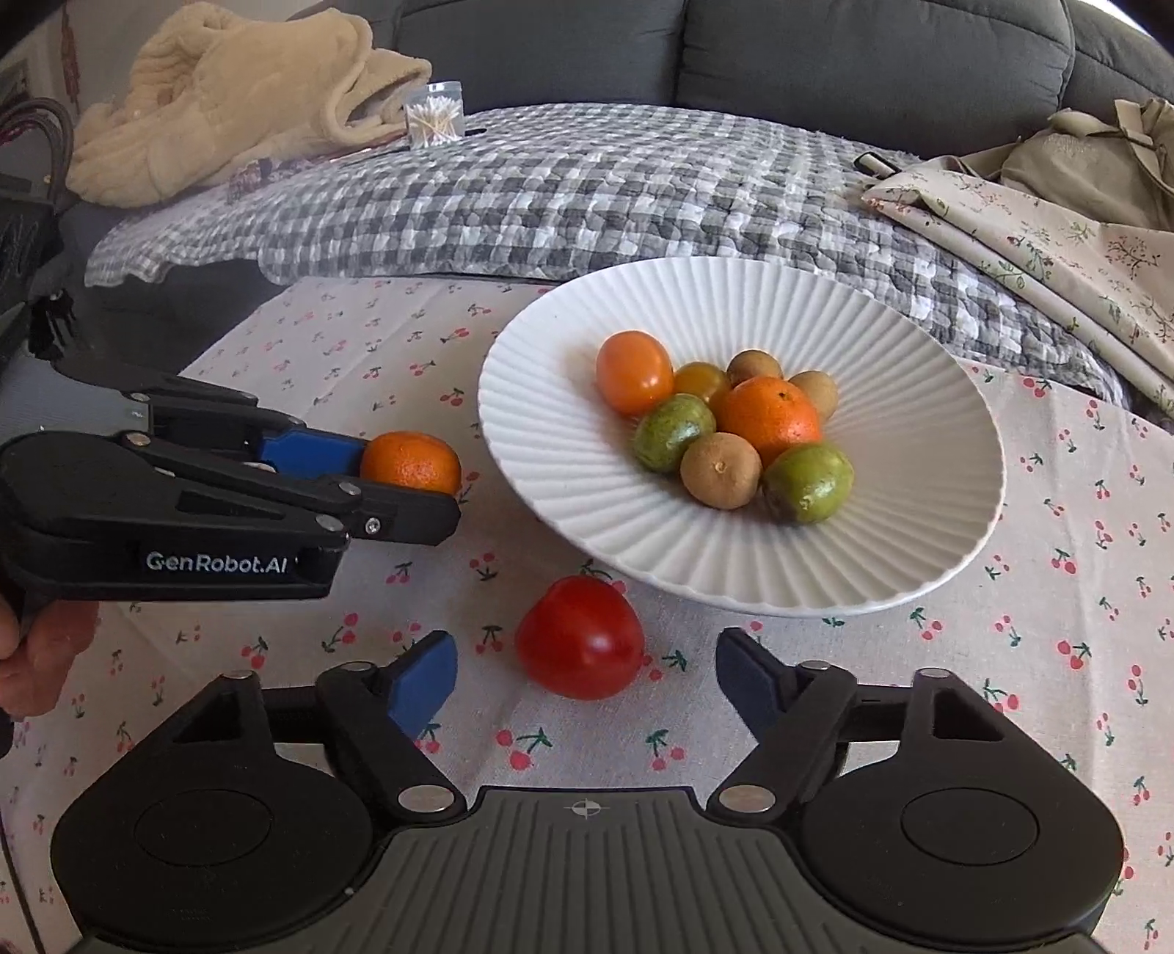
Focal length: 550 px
Would a person facing the camera need to reach to their left to get the white ribbed plate near x=915, y=428? Return JSON.

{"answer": "yes"}

Which vertical rule-of-thirds line is the white ribbed plate near x=915, y=428 farther from: right or left? Return JSON.

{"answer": "left"}

